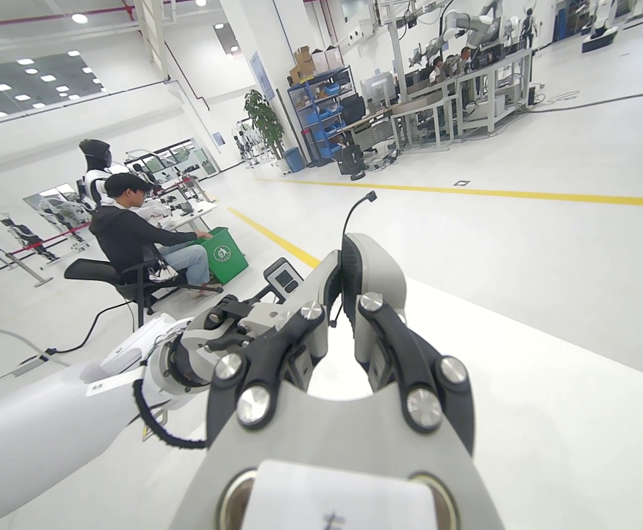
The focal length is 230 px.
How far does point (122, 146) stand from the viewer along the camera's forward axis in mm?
5286

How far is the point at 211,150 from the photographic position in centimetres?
628.7

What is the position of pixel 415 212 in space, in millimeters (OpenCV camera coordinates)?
(711, -343, 2140)

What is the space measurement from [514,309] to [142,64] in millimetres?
8307

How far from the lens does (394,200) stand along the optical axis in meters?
2.511

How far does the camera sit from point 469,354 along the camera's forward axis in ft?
1.175

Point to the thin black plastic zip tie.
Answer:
[370,195]

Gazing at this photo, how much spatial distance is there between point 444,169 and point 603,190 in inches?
56.42

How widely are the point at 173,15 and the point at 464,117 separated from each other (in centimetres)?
658.5

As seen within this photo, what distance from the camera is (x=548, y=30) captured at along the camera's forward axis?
4.678m

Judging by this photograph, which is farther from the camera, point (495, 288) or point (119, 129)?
point (119, 129)

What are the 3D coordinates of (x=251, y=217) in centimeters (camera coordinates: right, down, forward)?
(-147.7, -50.9, 368.9)

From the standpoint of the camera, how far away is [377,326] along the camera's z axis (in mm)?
80

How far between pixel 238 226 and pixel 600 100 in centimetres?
509.0

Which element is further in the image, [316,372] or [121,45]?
[121,45]

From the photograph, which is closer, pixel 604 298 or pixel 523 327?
pixel 523 327

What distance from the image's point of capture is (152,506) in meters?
0.325

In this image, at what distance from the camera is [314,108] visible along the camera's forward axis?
450.0 cm
